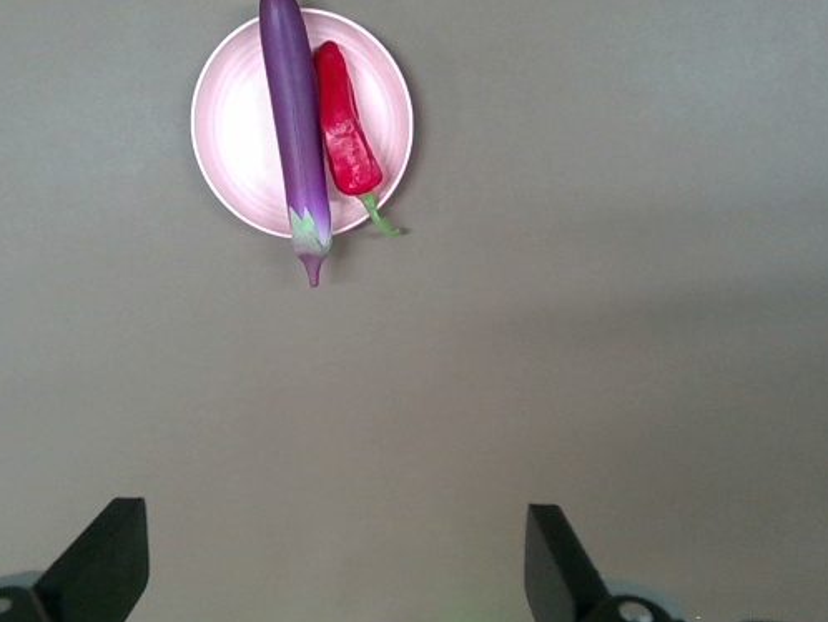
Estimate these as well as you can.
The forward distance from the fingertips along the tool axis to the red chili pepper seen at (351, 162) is 39.8 cm.
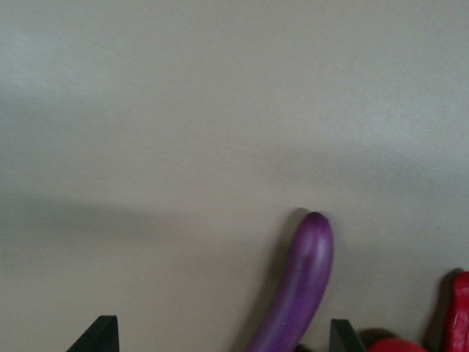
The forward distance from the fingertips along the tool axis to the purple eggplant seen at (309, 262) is 13.6 cm.
